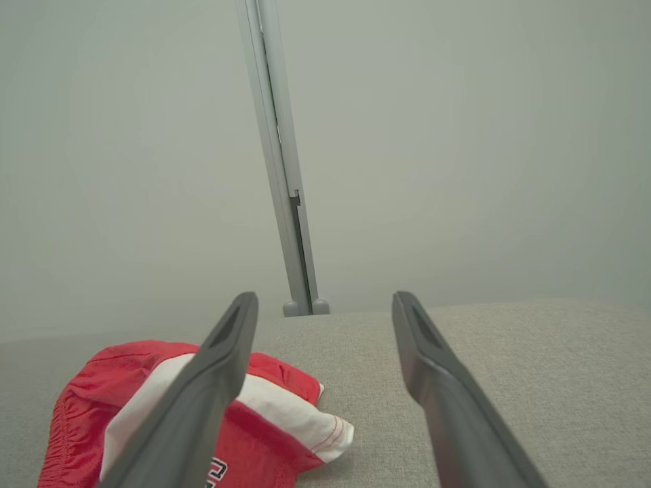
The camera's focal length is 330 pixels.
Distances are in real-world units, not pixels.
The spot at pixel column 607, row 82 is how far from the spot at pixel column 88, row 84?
98.6 centimeters.
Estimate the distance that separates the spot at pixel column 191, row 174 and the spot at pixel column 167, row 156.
6.1 centimeters.
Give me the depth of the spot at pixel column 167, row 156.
71.2 centimeters.
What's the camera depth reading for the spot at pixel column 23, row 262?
81.0 centimeters.
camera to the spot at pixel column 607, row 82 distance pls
60.6 centimeters.
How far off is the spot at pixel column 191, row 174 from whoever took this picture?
71.9 centimeters.
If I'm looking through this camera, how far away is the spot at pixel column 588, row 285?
71.5 centimeters.
